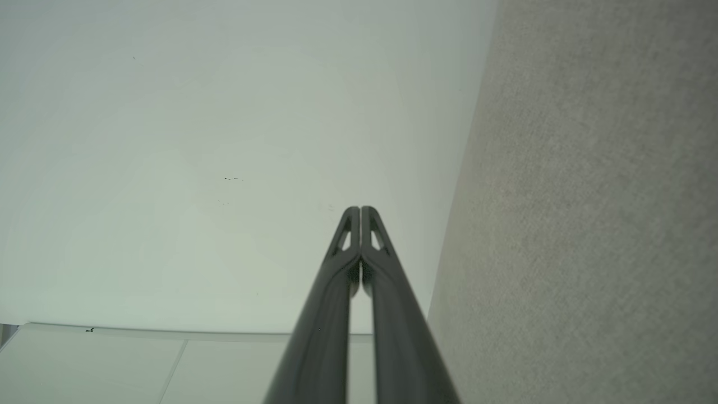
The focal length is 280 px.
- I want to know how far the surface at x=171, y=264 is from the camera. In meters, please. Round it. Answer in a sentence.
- The depth of the surface at x=171, y=264 is 0.75m.
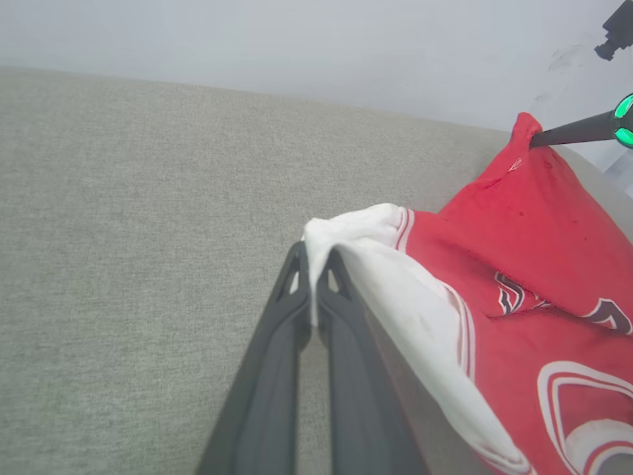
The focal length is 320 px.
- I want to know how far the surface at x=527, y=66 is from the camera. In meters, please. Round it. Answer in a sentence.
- The depth of the surface at x=527, y=66 is 0.67m.
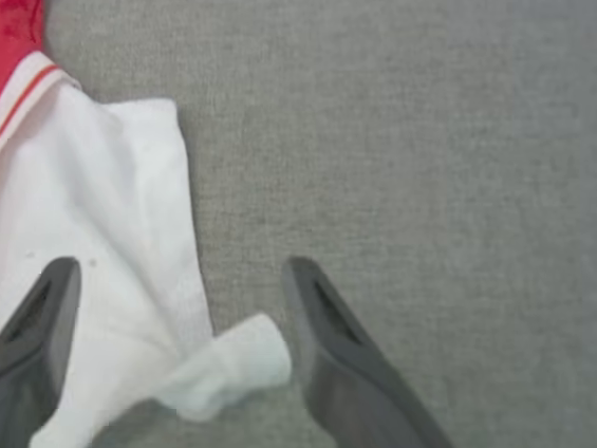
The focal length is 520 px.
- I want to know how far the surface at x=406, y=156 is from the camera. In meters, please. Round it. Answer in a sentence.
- The depth of the surface at x=406, y=156 is 0.18m.
